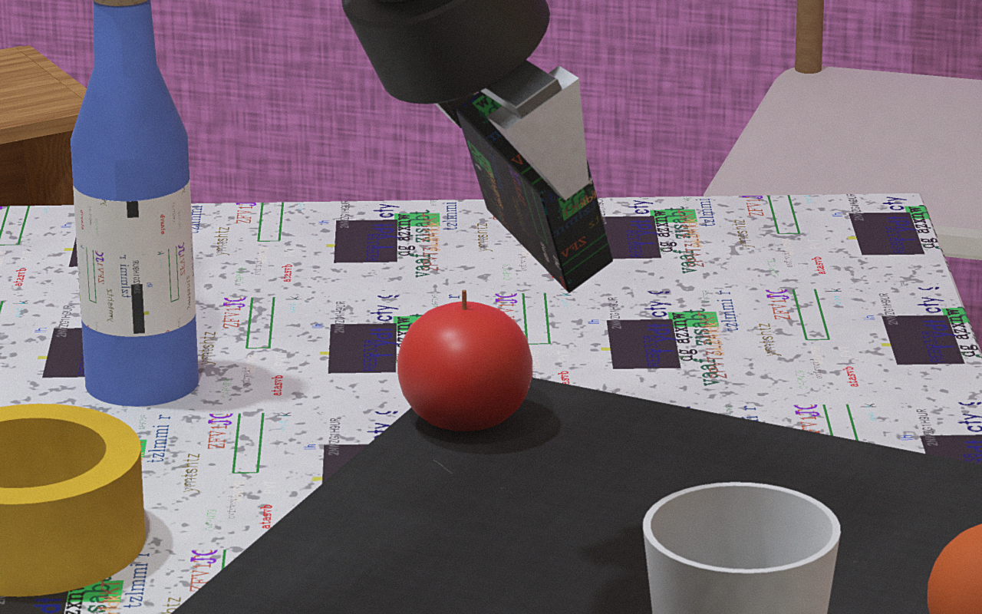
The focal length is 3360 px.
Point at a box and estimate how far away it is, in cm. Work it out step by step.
Position in the image: (535, 203)
Endpoints: (459, 105), (612, 261)
Size in the image = sqrt((612 - 459)^2 + (261 - 105)^2) = 219 px
Physical size: about 10.4 cm
Depth = focal length * physical size / size in the image = 3360 * 10.4 / 219 = 159.6 cm
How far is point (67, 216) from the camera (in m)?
1.99
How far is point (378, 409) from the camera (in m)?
1.74
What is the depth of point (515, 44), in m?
1.44
